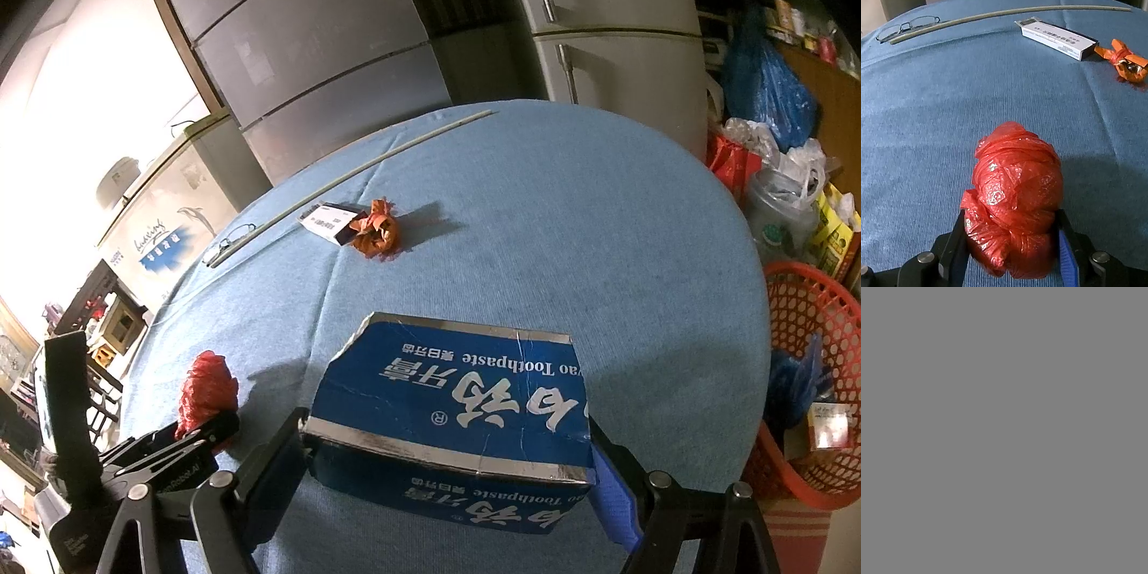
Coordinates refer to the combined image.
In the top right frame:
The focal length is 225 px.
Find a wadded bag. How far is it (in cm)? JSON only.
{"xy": [1016, 199], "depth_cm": 9.7}
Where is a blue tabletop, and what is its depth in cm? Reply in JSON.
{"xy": [902, 127], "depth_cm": 19.3}
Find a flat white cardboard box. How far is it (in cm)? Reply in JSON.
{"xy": [1056, 38], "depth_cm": 25.4}
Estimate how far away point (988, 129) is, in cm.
18.5
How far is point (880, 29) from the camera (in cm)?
39.5
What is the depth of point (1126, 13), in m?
0.411
